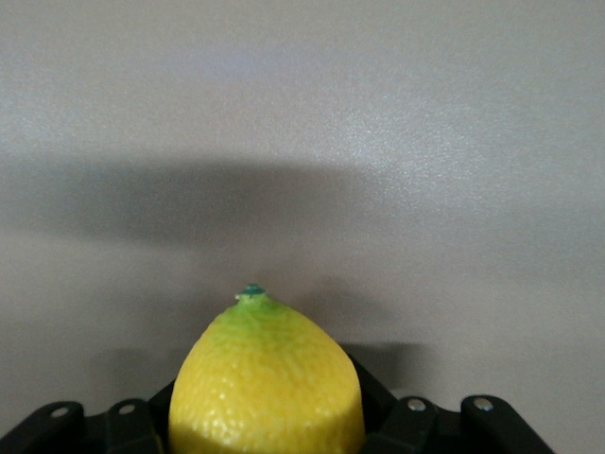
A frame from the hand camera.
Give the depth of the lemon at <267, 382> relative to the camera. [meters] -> Approximately 0.096 m.
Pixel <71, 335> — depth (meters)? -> Approximately 0.150 m.
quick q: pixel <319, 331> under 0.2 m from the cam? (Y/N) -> Y.
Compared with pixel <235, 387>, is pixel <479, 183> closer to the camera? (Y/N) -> N.
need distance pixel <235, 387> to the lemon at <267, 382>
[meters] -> Approximately 0.008 m.
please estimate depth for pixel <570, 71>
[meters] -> Approximately 0.133 m.
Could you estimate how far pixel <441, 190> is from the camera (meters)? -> Approximately 0.139 m.
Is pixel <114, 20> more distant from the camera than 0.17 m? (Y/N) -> N.
